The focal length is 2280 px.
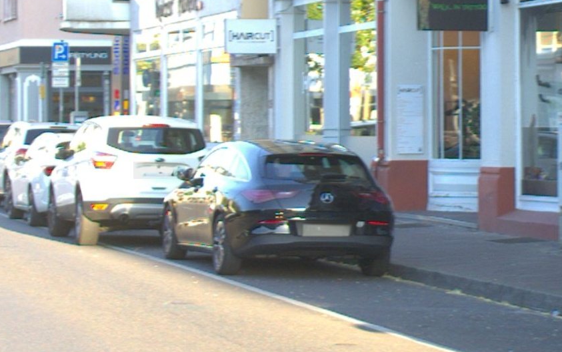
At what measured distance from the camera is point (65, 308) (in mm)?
19387

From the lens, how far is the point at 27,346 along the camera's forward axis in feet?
52.4

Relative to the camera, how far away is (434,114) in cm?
3339

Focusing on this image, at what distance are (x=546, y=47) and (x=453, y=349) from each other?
12.9 m

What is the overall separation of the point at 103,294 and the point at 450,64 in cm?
1339

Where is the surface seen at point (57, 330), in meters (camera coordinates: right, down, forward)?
(-1.69, 1.16, 17.32)

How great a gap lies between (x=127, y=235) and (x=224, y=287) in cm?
690

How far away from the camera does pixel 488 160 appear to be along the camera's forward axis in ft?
108

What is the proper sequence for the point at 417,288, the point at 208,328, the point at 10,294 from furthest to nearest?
the point at 417,288 > the point at 10,294 > the point at 208,328

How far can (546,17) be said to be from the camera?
94.3 feet

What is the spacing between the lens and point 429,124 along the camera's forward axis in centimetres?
3338

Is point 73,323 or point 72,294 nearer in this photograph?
point 73,323

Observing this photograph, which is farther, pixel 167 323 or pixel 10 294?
pixel 10 294

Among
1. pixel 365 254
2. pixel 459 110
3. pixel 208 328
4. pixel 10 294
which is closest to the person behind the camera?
pixel 208 328

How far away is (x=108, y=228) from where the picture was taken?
29400mm

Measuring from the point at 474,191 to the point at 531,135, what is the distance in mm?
4305

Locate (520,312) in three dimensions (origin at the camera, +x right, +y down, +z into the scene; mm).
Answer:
(2073, 1172, 19757)

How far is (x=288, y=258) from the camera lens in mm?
23859

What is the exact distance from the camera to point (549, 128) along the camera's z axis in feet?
94.4

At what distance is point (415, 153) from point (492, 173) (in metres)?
1.23

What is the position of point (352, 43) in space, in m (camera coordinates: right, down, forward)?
(1.15, -2.13, 36.77)

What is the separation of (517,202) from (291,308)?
30.9ft

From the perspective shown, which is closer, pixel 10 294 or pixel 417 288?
pixel 10 294
